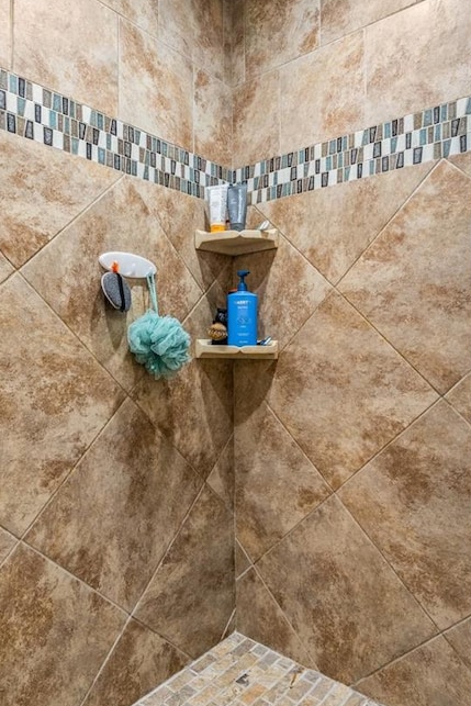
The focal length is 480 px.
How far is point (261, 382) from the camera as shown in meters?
1.67

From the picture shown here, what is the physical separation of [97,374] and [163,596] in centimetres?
73

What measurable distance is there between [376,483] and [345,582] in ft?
1.10

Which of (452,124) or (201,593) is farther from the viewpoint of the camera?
(201,593)

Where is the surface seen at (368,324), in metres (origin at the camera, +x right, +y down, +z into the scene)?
(0.39, -0.08, 1.41)

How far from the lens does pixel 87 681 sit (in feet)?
4.21

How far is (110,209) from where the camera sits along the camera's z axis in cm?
133

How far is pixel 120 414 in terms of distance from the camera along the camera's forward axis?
4.47 ft

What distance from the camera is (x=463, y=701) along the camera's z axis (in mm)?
1247

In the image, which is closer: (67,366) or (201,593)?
(67,366)

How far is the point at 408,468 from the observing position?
135cm

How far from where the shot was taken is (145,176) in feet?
4.71

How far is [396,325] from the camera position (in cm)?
135

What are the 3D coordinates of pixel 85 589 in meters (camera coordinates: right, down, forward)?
(-0.40, 0.63, 1.28)

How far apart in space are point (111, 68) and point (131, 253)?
1.68 ft

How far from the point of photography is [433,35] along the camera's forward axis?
130 centimetres

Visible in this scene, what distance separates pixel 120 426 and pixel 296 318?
2.13ft

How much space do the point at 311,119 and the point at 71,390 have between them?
3.65ft

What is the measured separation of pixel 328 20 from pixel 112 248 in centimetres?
99

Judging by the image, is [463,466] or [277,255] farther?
[277,255]

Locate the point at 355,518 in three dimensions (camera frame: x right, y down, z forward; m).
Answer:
(0.36, 0.50, 1.45)
